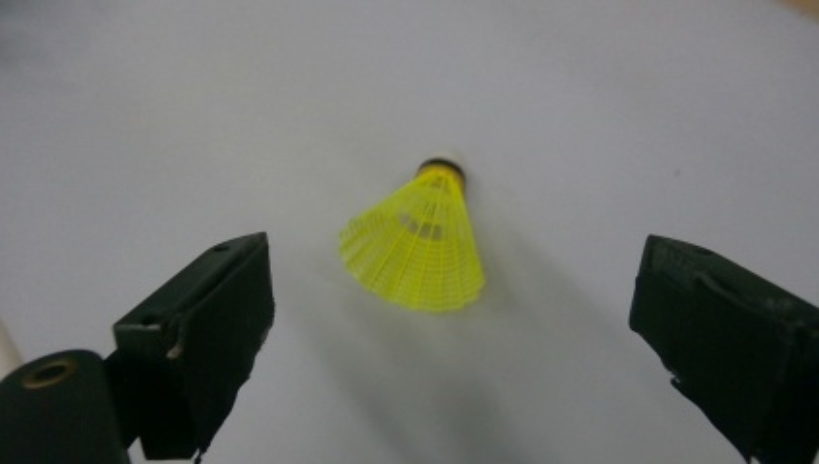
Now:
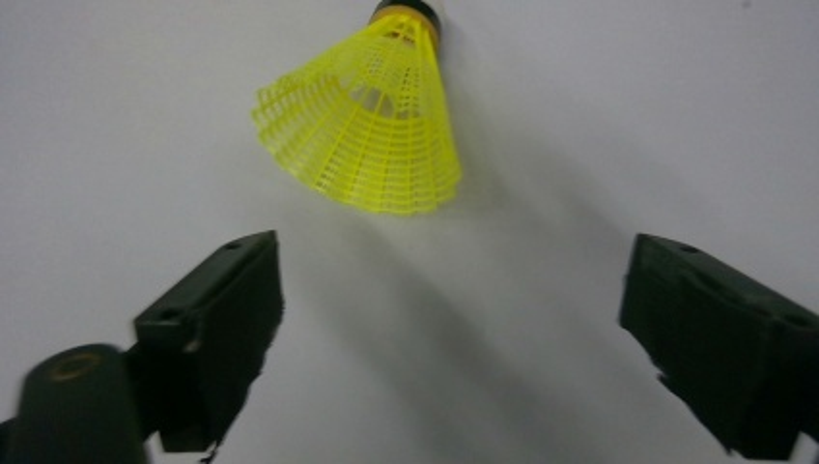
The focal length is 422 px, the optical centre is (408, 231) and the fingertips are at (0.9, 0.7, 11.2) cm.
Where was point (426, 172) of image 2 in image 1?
[455, 280]
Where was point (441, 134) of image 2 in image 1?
[467, 252]
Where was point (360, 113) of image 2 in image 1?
[405, 235]
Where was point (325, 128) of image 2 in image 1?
[380, 245]
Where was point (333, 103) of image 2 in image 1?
[387, 228]
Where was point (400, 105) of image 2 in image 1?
[435, 230]
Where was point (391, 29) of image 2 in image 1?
[431, 181]
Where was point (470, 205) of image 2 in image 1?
[490, 308]
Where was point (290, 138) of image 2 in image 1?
[358, 251]
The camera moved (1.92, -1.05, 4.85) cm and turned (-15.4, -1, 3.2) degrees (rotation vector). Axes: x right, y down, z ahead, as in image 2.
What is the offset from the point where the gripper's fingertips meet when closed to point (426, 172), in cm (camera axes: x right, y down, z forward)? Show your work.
In image 1: (455, 280)
Lens distortion: small
Corrected for the turn = (455, 280) rotated by (15.4, 1, -3.2) degrees = (462, 163)
Shift in x = 462 − 426 = 36 px
Pixels from centre = 462 − 408 = 54 px
Depth = (focal length × move right − pixels from centre × move ahead) / shift = (422 × 1.92 − 54 × 4.85) / 36 = (810.24 − 261.9) / 36 = 548.34 / 36 = 15.2 cm
Right of the camera = (x − centre x) × depth / focal length = (426 − 408) × 15.2 / 422 = 0.6 cm
Down from the camera = (y − centre y) × depth / focal length = (172 − 231) × 15.2 / 422 = -2.1 cm
From the fingertips = (right, down, depth) − fingertips = (0.6, -2.1, 15.2) − (0.9, 0.7, 11.2) = (-0.3, -2.8, 4.0) cm
If I closed now, would that point be between the fingertips? no
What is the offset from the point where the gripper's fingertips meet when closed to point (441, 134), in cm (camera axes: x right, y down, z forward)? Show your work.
In image 1: (467, 252)
Lens distortion: small
Corrected for the turn = (467, 252) rotated by (15.4, 1, -3.2) degrees = (474, 133)
Shift in x = 474 − 441 = 33 px
Pixels from centre = 474 − 408 = 66 px
Depth = (focal length × move right − pixels from centre × move ahead) / shift = (422 × 1.92 − 66 × 4.85) / 33 = (810.24 − 320.1) / 33 = 490.14 / 33 = 14.9 cm
Right of the camera = (x − centre x) × depth / focal length = (441 − 408) × 14.9 / 422 = 1.2 cm
Down from the camera = (y − centre y) × depth / focal length = (134 − 231) × 14.9 / 422 = -3.4 cm
From the fingertips = (right, down, depth) − fingertips = (1.2, -3.4, 14.9) − (0.9, 0.7, 11.2) = (0.3, -4.1, 3.7) cm
If I closed now, would that point be between the fingertips? no
